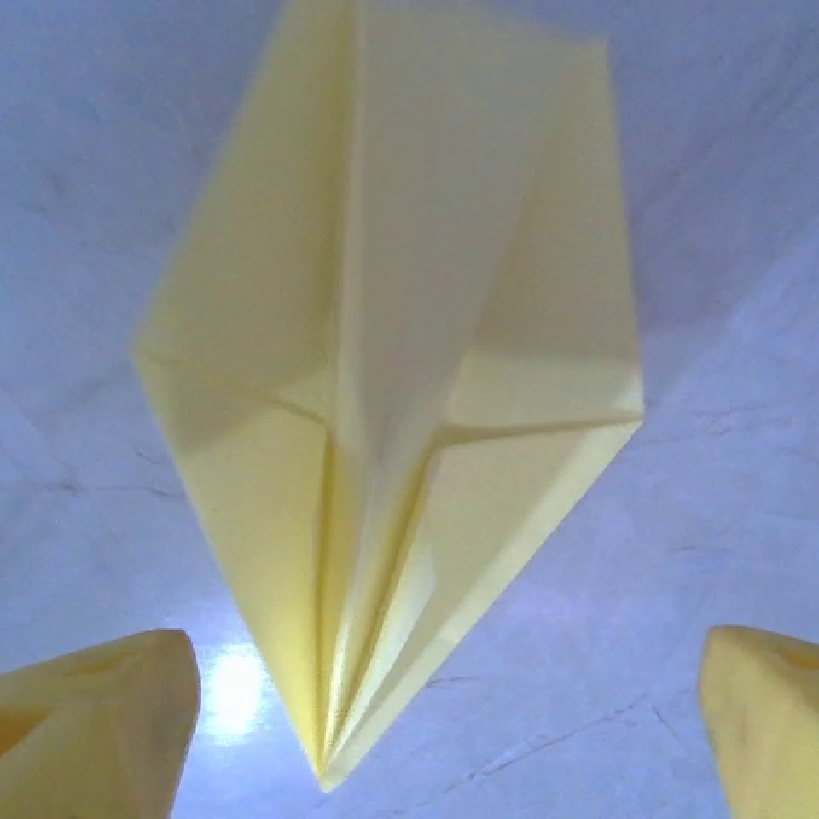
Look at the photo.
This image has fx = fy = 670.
Operator: lateral delta fingertips to the paper plane at (400, 427)
Robot: Left: 0.011 metres.
Operator: How far in front of the end effector tip, along its axis, is the paper plane at (400, 427)?
Robot: 0.084 metres.
